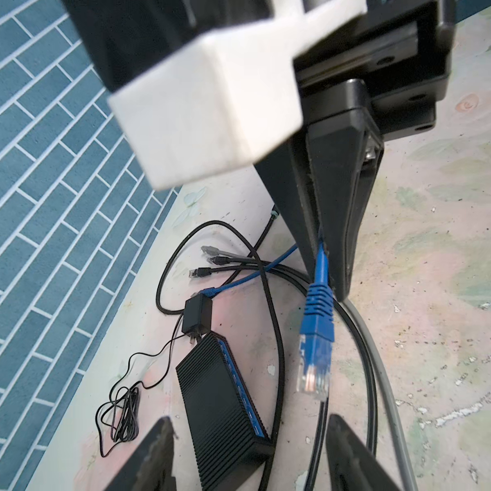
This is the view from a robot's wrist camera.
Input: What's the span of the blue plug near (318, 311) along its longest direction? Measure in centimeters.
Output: 6.2 cm
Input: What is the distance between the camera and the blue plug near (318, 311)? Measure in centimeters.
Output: 11.4 cm
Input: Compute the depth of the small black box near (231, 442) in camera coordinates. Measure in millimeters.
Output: 246 mm
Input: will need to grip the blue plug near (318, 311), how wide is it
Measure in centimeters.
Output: 1.3 cm
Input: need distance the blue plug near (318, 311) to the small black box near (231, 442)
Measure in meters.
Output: 0.189 m
